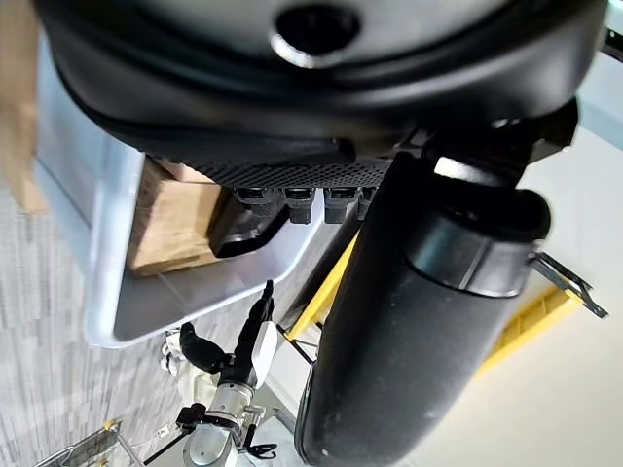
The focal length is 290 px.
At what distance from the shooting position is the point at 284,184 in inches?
3.64

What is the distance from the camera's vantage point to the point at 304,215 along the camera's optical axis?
155 mm

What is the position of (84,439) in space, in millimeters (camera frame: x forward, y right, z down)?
(1430, -1193, 959)

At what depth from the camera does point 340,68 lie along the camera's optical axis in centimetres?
4.6

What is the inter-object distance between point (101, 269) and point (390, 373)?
36.6 centimetres

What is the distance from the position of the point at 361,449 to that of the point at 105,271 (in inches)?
13.87

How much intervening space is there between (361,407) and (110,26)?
0.089 meters

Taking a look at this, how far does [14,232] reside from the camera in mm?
644

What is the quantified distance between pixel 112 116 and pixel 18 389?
56.68 inches

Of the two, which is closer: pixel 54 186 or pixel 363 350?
pixel 363 350

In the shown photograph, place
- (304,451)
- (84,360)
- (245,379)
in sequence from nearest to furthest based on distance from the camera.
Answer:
(304,451)
(245,379)
(84,360)

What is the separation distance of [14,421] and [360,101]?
5.376ft

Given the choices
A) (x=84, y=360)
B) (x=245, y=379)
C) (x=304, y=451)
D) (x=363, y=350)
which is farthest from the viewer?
(x=84, y=360)

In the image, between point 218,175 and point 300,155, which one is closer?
point 300,155

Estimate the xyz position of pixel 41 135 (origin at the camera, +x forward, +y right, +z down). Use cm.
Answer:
(42.0, -41.2, -15.8)

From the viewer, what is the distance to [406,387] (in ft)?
0.229

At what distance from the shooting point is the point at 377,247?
61 millimetres

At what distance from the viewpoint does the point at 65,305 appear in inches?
35.09

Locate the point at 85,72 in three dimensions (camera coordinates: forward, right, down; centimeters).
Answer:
(4.7, -3.9, -2.8)

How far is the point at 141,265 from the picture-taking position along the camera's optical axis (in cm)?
46.1

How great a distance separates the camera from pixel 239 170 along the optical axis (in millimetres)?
81

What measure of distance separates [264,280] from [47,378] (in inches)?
41.37

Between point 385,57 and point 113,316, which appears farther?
point 113,316
